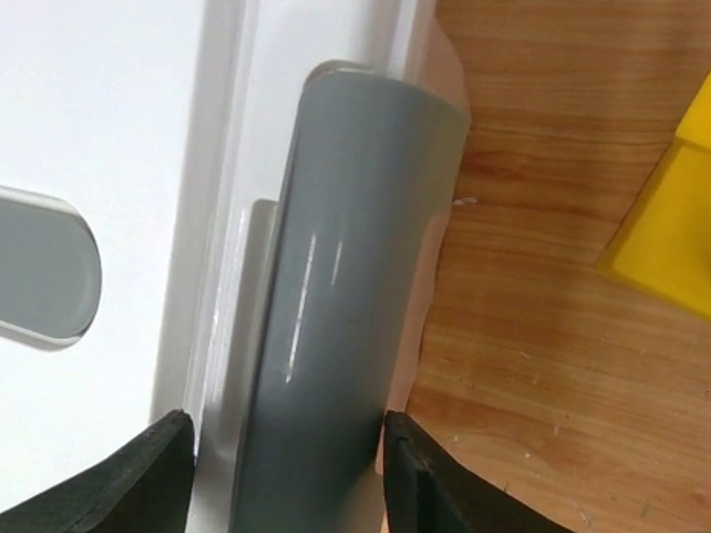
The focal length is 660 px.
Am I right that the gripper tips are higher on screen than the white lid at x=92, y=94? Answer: No.
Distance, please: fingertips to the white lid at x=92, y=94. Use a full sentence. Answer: The white lid at x=92, y=94 is located 86 mm from the end effector's fingertips.
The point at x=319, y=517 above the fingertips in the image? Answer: No.
